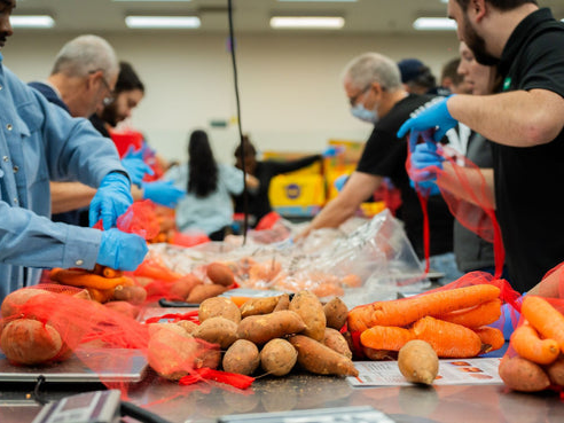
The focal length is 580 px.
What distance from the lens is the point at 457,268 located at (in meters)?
2.57

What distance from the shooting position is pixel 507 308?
128 centimetres

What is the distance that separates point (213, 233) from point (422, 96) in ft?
7.94

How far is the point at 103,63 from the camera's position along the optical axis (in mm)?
2538

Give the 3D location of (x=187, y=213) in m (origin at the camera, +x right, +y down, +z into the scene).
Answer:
(-0.82, 0.02, 4.98)

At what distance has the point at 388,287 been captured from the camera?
6.09 feet

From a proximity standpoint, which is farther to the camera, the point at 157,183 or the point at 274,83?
the point at 274,83

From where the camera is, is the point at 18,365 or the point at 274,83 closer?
the point at 18,365

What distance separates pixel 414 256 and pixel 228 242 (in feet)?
2.93

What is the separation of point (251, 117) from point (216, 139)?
0.70m

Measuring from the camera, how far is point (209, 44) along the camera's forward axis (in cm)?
895

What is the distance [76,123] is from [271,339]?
1.26m

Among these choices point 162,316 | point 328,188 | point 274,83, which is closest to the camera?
point 162,316

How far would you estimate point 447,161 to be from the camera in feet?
6.56

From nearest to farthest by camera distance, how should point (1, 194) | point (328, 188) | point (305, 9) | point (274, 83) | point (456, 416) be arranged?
point (456, 416) → point (1, 194) → point (328, 188) → point (305, 9) → point (274, 83)

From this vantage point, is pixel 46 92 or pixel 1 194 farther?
pixel 46 92

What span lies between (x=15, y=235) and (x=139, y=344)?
0.55 m

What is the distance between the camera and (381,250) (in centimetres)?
209

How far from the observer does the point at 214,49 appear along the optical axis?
29.4 feet

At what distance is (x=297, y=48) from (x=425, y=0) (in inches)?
90.0

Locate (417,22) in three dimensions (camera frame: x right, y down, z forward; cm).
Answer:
(193, -269, 829)

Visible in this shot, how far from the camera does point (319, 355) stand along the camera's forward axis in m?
1.00

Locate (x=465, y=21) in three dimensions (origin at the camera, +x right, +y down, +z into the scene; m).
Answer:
(0.57, -0.60, 1.83)
